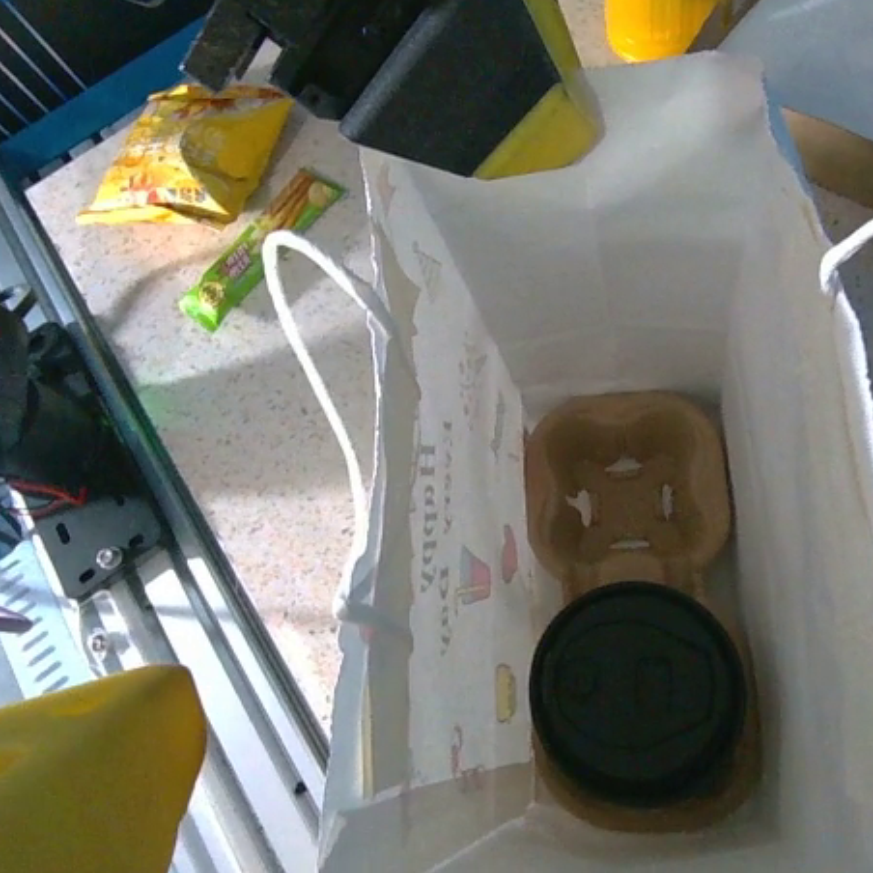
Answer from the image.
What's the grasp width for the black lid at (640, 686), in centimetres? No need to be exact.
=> 9
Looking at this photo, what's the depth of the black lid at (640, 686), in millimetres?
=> 299
